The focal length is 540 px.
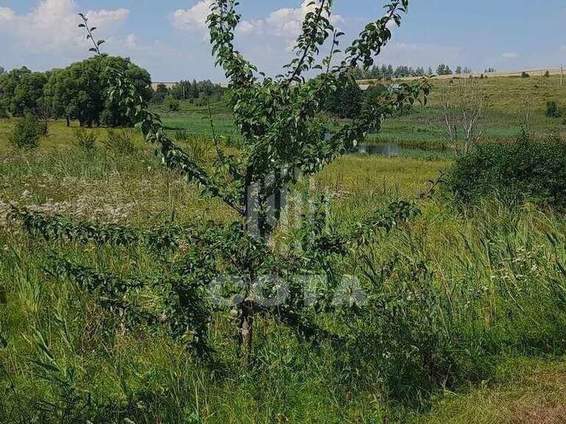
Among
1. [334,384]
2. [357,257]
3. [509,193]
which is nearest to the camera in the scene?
[334,384]

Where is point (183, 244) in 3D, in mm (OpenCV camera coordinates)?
(-871, 287, 4757)

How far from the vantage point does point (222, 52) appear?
3.33 m

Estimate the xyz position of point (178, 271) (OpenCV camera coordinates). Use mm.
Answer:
(-603, 346, 3130)

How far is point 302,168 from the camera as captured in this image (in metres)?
3.07

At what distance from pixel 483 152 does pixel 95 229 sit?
27.5 feet

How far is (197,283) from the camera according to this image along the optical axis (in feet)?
9.91

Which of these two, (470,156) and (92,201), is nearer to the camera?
(92,201)

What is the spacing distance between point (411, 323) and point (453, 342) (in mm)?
322

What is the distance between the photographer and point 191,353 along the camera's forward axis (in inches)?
128

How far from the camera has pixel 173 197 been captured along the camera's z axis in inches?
350

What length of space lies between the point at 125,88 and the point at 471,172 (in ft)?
26.5

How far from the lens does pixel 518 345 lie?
11.9ft

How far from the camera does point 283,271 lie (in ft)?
9.95

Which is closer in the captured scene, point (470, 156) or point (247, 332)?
point (247, 332)

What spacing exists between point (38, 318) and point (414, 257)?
313cm

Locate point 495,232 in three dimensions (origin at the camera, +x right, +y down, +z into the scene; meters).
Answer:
(2.07, 0.20, 5.24)

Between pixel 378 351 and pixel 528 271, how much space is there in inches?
67.9

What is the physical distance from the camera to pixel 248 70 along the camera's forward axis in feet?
10.8

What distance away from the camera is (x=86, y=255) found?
5551mm

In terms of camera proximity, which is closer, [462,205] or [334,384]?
[334,384]

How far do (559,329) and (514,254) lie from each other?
0.91m

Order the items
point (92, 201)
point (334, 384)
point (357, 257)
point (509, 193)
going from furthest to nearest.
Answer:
point (509, 193), point (92, 201), point (357, 257), point (334, 384)
